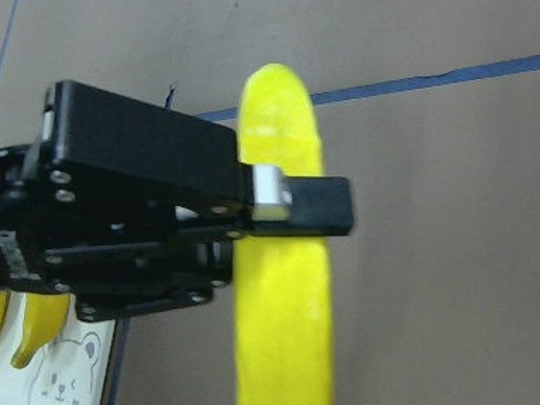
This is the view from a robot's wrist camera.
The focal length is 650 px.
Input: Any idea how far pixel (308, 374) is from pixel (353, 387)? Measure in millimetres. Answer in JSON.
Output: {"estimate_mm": 186}
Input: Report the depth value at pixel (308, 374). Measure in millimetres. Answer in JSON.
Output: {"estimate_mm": 260}
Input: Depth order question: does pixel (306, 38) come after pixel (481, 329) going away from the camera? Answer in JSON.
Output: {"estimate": true}
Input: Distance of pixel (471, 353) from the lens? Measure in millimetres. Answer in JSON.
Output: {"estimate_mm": 382}
